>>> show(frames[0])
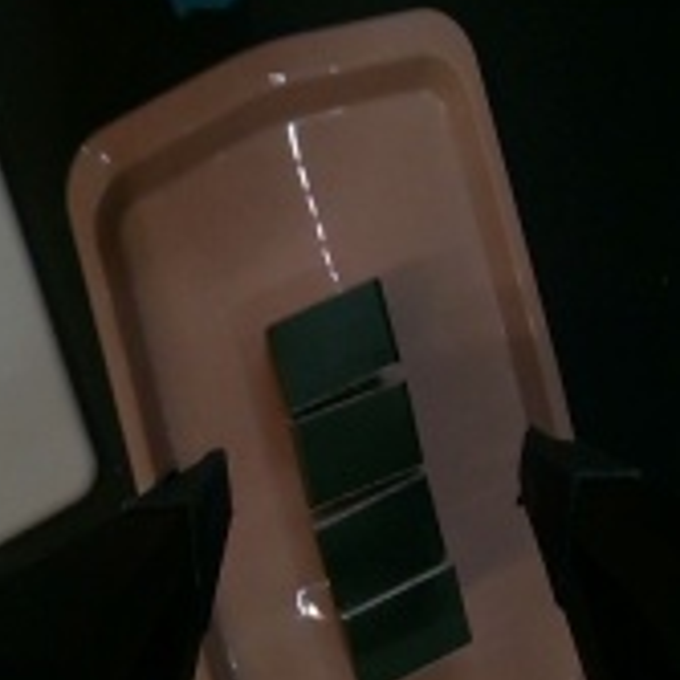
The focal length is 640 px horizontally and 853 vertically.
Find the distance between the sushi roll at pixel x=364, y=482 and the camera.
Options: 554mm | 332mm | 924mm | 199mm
199mm
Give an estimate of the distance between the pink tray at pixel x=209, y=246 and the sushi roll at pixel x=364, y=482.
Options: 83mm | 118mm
83mm
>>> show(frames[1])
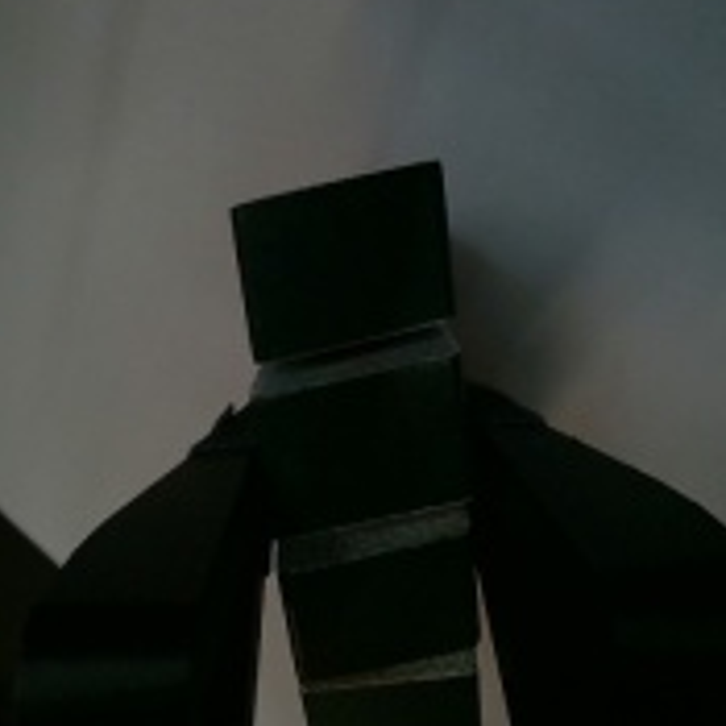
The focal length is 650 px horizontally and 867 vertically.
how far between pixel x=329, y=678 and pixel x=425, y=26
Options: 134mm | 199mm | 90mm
134mm
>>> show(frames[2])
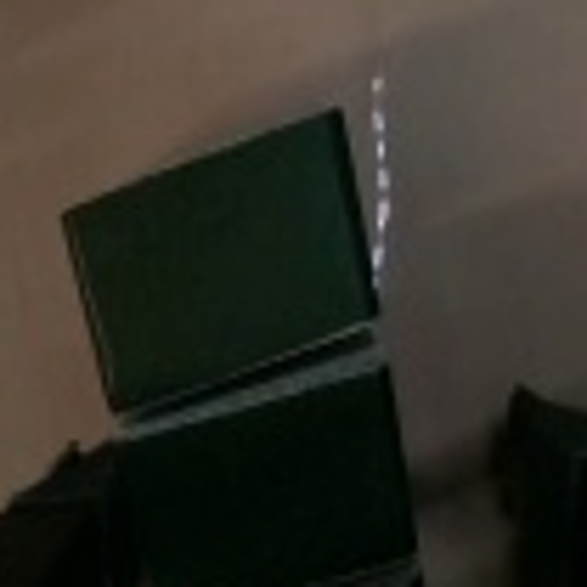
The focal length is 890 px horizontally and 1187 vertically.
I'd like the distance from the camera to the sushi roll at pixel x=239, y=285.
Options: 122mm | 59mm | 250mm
122mm
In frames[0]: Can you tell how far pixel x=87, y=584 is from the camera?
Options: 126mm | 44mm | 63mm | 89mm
89mm
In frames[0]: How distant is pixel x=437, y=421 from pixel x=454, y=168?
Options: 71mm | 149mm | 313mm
71mm
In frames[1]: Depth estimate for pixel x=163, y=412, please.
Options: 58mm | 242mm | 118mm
242mm
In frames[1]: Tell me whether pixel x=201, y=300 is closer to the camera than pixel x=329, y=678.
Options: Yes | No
No
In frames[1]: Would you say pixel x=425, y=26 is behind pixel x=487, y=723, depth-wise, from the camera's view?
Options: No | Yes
No
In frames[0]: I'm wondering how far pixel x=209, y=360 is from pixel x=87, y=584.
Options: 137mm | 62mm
137mm
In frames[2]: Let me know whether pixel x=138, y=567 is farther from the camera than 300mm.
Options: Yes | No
No
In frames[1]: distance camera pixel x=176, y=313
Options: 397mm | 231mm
231mm
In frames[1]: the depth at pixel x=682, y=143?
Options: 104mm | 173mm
173mm
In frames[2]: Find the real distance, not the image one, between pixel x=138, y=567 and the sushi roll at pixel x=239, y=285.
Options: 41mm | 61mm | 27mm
41mm
